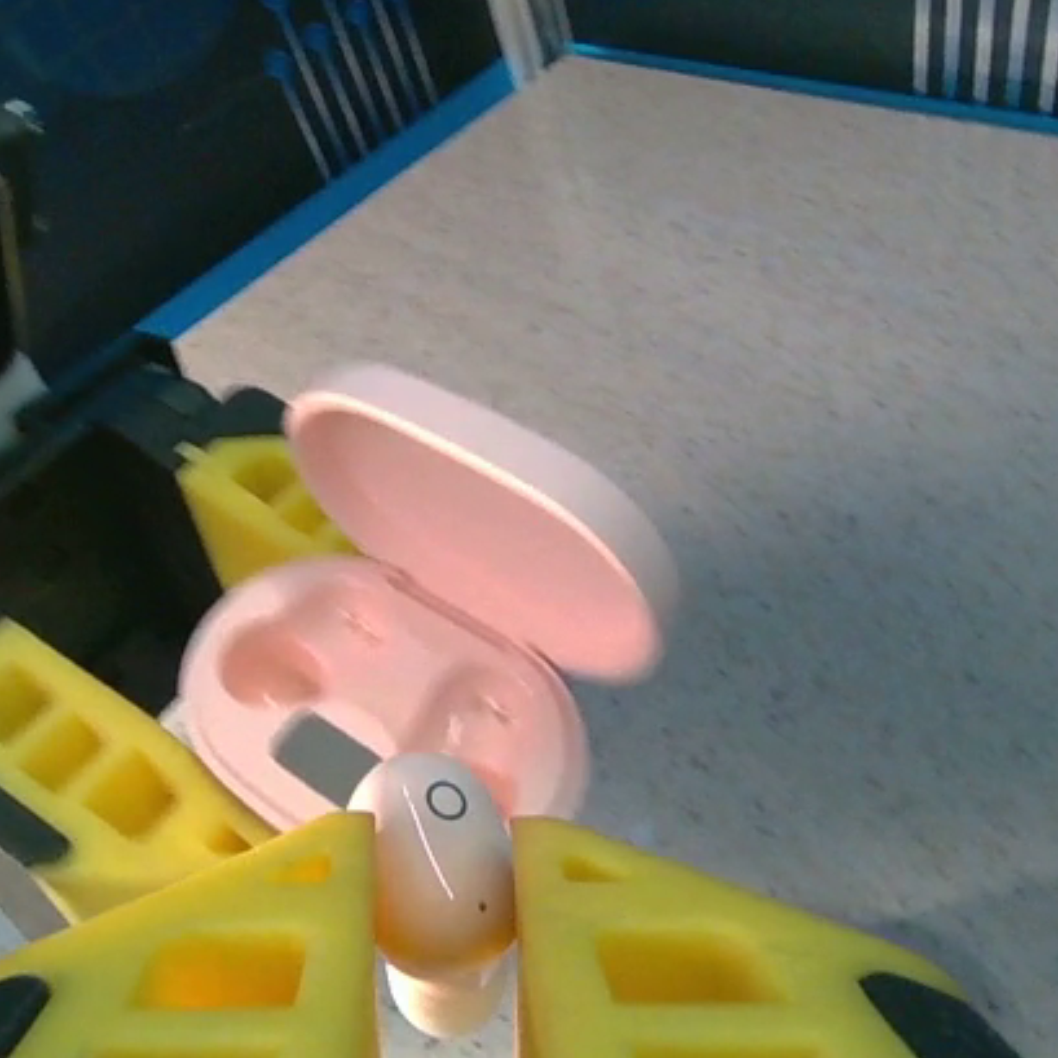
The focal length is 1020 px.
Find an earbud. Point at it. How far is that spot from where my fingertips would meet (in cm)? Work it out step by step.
Where the fingertips would meet: pixel (448, 870), depth ≈ 9.3 cm
Earbud: pixel (446, 862), depth ≈ 9.0 cm
Ahead = object depth − fingertip depth = 9.0 − 9.3 = -0.3 cm
Right of the fingertips ≈ 0.0 cm
Down from the fingertips ≈ -0.2 cm
Distance = √(ahead² + right² + down²) = √((-0.3)² + 0.0² + (-0.2)²) = 0.4 cm
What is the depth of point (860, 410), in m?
0.438
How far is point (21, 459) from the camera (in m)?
0.175
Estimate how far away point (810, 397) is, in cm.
45.2
